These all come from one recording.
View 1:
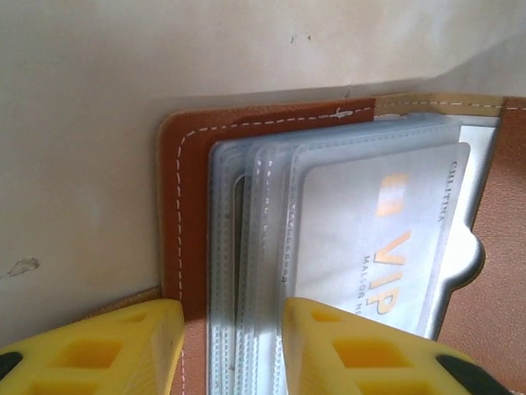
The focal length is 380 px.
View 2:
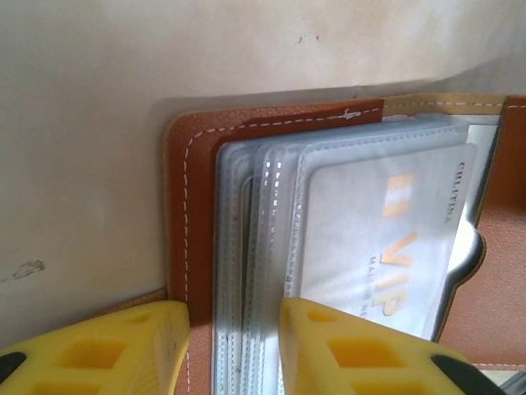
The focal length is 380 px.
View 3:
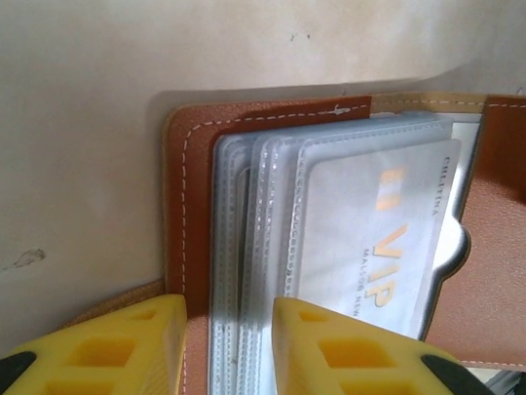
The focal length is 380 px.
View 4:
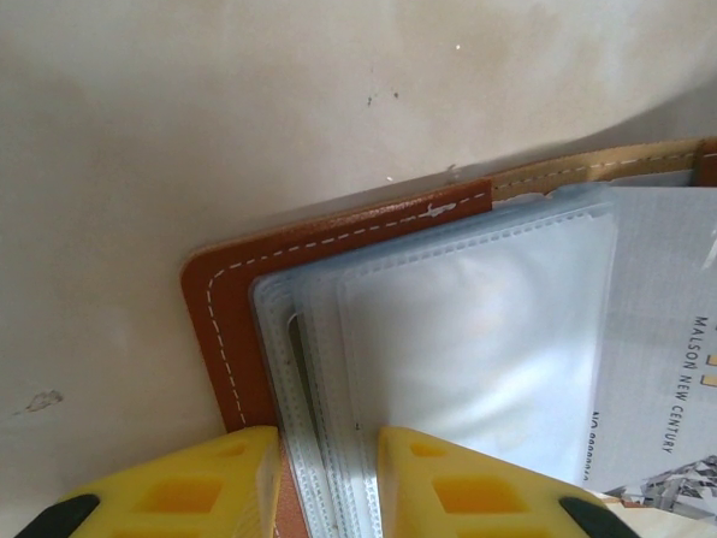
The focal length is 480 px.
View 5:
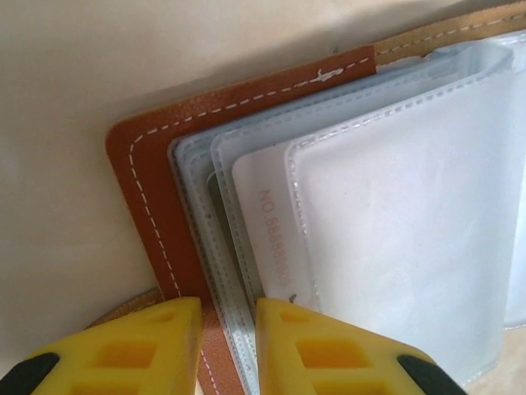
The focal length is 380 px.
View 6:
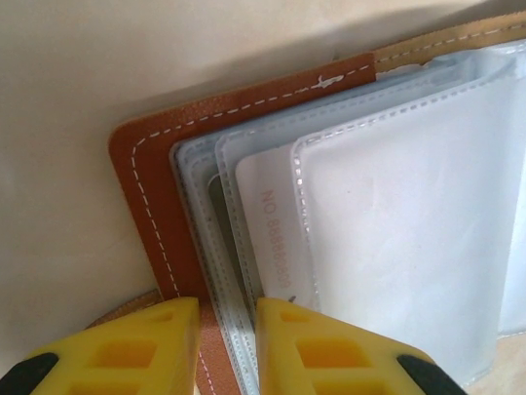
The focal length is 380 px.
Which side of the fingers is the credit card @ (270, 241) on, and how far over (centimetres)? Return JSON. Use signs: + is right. {"right_cm": 0.9}
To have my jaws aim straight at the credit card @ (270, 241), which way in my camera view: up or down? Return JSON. {"estimate": "up"}
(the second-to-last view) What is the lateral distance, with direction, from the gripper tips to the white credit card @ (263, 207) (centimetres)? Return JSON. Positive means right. {"right_cm": 0.7}
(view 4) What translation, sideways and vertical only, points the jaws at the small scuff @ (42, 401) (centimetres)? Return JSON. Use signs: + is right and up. {"right_cm": -4.7, "up_cm": 1.9}
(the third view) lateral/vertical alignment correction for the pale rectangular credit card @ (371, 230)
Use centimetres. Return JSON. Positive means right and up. {"right_cm": 3.8, "up_cm": 1.5}
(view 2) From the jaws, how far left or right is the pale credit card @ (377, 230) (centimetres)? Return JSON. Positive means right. {"right_cm": 3.8}
